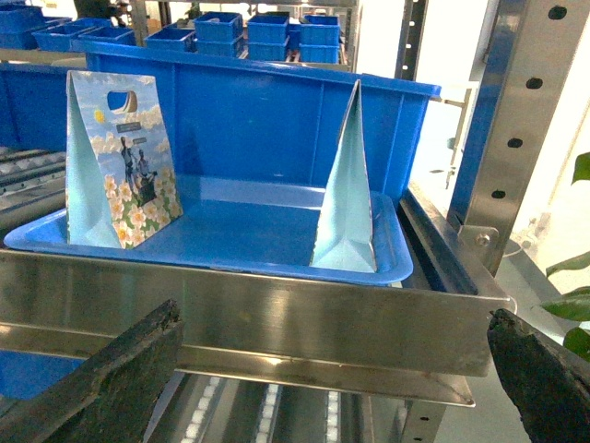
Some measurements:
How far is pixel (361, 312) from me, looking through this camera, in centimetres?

Around 26.0 cm

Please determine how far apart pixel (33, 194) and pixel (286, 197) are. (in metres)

Around 0.295 m

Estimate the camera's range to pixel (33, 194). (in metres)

Around 0.414 m

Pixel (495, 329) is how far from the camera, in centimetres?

Around 9.6 cm

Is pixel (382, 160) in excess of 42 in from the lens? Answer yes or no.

No

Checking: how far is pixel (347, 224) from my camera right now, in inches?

Around 12.3 in

